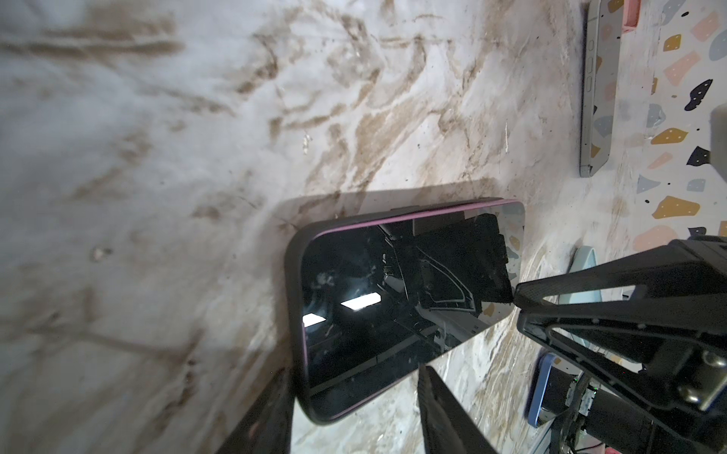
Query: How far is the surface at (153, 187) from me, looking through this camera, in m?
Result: Looks like 0.068 metres.
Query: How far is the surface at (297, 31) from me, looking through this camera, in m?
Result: Looks like 0.084 metres.
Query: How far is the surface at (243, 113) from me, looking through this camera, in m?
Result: Looks like 0.078 metres.
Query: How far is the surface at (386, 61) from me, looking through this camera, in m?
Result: Looks like 0.106 metres.
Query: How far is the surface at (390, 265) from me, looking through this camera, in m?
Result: Looks like 0.107 metres.
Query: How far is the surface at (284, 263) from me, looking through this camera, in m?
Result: Looks like 0.091 metres.
